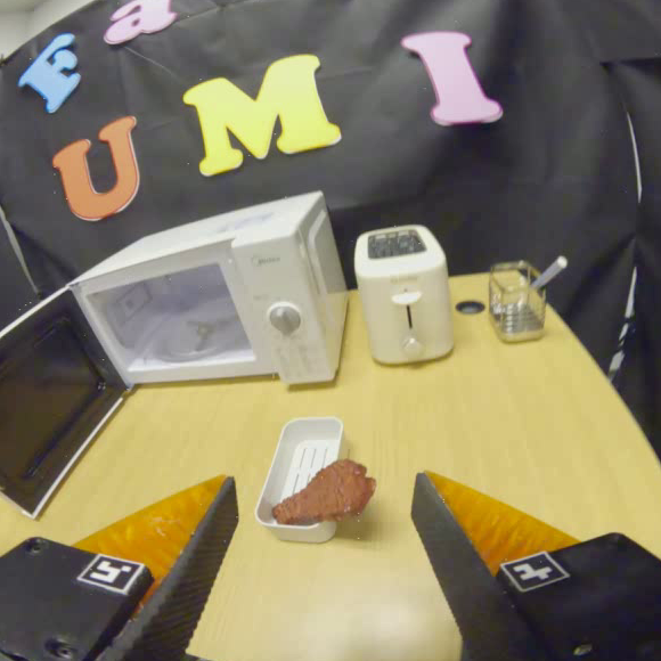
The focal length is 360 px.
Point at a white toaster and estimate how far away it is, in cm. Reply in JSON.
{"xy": [401, 291], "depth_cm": 45.3}
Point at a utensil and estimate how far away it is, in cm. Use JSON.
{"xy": [552, 274], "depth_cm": 39.5}
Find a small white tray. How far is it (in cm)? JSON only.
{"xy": [295, 465], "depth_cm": 38.0}
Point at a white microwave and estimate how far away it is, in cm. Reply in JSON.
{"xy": [291, 251], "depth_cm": 40.3}
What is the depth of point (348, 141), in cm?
71.5
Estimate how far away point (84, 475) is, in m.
0.433
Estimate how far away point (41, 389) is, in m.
0.425
